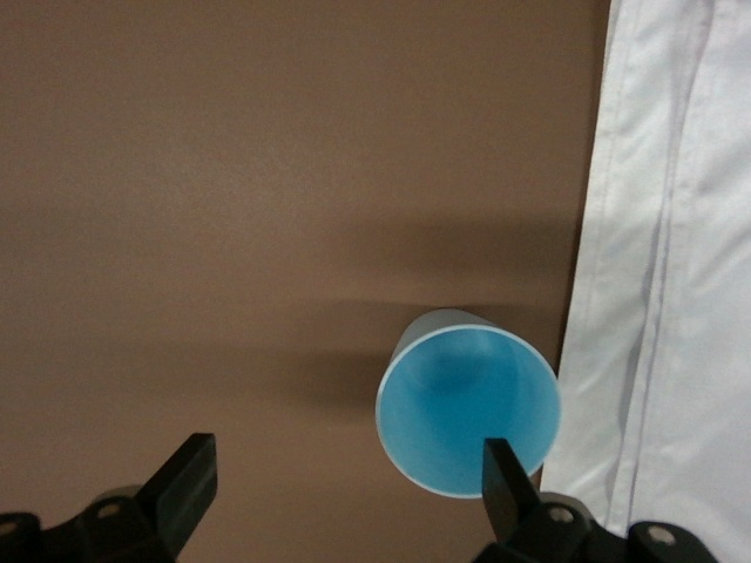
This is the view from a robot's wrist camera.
Would the cloth near 669,292 need to move right or left in this photo to end up aligned with the gripper?
Answer:
left
Looking at the image, are the gripper's fingertips to the left or to the right of the cup near 471,406?
Answer:
left
Toward the cup near 471,406, does the cloth near 669,292 need to move up or down in the image?
Answer:
down
